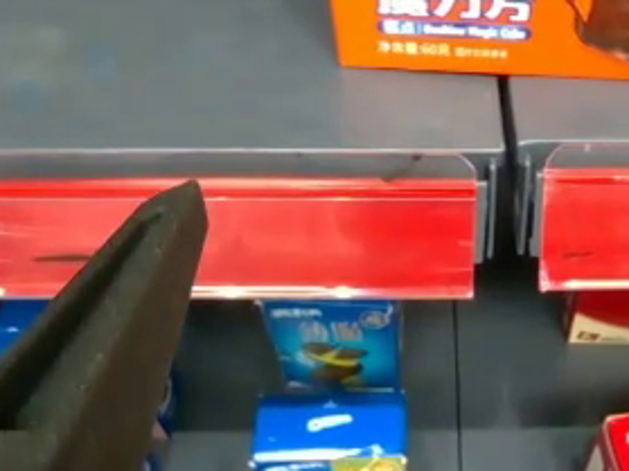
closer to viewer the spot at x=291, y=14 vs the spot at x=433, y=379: the spot at x=291, y=14
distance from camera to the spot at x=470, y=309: 62 cm
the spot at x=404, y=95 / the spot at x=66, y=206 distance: 11 cm
